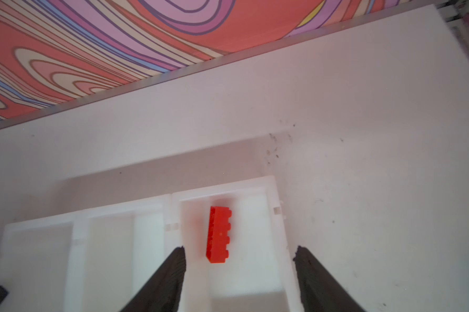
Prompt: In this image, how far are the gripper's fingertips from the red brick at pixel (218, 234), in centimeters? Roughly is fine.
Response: Around 14 centimeters to the red brick at pixel (218, 234).

